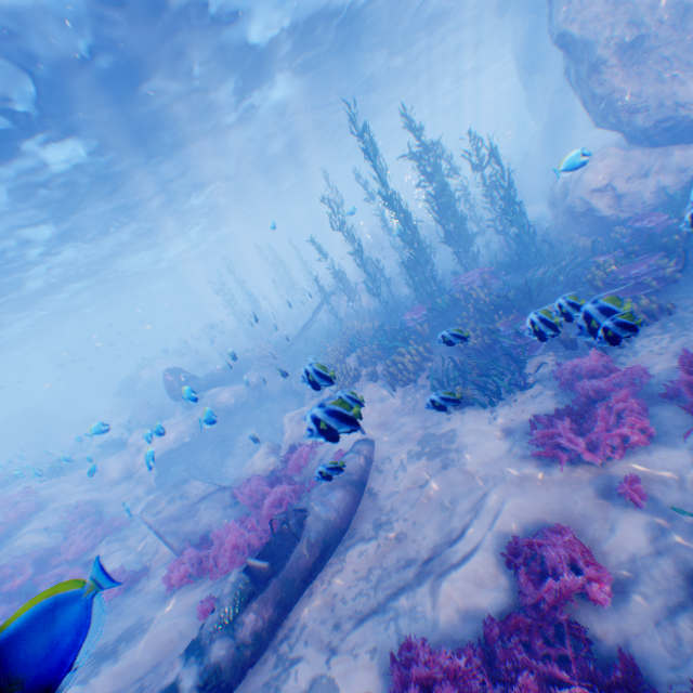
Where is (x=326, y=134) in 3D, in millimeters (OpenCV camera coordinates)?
(-1645, -17383, 28453)

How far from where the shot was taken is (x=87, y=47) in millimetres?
9461

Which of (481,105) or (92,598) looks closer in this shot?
(92,598)

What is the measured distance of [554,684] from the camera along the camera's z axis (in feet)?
10.7

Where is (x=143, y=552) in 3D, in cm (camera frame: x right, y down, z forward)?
(-691, 702, 1180)

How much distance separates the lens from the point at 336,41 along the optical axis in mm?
15898

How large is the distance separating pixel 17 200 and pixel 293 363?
14.4 m

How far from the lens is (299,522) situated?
6.67 m

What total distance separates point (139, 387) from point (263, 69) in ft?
94.2

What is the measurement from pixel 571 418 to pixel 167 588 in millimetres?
9142

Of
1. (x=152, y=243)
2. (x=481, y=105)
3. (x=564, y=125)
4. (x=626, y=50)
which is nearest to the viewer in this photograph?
(x=626, y=50)

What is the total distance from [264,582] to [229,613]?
91 centimetres

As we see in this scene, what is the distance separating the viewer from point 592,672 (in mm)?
3521

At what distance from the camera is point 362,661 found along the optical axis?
4.59 metres

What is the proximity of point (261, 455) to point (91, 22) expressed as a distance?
1284 cm

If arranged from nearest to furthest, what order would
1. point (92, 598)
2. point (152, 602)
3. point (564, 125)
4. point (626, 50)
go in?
point (92, 598), point (152, 602), point (626, 50), point (564, 125)

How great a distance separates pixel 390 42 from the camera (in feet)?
62.0

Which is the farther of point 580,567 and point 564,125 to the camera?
point 564,125

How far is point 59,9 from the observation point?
8.15 metres

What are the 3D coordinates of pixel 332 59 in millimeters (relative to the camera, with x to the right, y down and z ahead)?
(-673, -14299, 17234)

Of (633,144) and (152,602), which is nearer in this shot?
(152,602)

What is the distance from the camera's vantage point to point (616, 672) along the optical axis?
131 inches

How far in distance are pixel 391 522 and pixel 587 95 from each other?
560 inches
